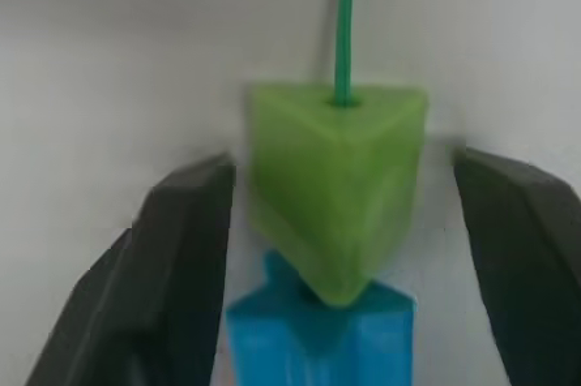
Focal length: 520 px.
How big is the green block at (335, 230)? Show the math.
Real size ≈ 3.4 cm
Opposite edges: (333, 305), (339, 108)
Size in the image = √((339 - 333)² + (305 - 108)²) = 197 px
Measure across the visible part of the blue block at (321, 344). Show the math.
Real size ≈ 3.2 cm
Opposite edges: (231, 344), (411, 344)
Size in the image = 411 - 231 = 180 px
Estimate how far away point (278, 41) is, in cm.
9.9
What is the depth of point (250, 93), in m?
0.102
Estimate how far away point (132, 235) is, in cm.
6.8
